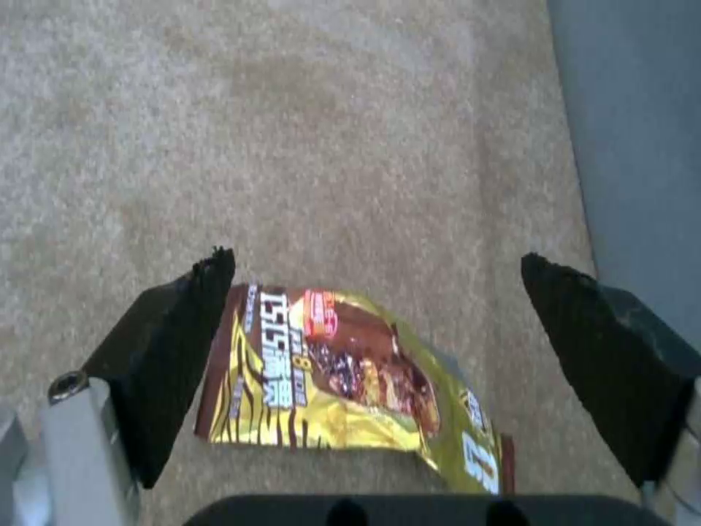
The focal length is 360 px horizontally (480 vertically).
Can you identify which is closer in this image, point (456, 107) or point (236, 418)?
point (236, 418)

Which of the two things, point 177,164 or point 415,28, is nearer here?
point 177,164

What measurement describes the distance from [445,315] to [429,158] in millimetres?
125

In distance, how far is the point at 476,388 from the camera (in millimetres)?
258

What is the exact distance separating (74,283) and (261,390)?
12.4 cm

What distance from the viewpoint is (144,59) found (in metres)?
0.29

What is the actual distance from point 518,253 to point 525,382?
0.09 metres

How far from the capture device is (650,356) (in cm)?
7.7

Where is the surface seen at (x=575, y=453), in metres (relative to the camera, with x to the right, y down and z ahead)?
(0.163, 0.103, 0.259)

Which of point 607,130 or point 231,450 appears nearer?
point 231,450

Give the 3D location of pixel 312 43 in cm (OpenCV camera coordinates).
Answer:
(-4.0, -17.1, 36.5)

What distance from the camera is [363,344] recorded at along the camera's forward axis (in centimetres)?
21.7

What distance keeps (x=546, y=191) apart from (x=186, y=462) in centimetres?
37.0

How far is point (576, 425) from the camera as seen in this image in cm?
26.8

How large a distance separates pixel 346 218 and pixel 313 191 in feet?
0.10

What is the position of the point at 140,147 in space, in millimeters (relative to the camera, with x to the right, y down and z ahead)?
(-156, -65, 261)

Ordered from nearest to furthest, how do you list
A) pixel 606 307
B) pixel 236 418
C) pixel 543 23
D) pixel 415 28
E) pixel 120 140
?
pixel 606 307
pixel 236 418
pixel 120 140
pixel 415 28
pixel 543 23

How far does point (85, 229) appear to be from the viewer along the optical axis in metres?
0.23

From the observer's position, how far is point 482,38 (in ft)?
1.53

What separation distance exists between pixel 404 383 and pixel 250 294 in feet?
0.35

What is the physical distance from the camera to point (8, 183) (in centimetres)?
22.4

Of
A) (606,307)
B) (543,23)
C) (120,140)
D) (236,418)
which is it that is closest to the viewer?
(606,307)

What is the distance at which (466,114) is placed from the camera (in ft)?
1.27
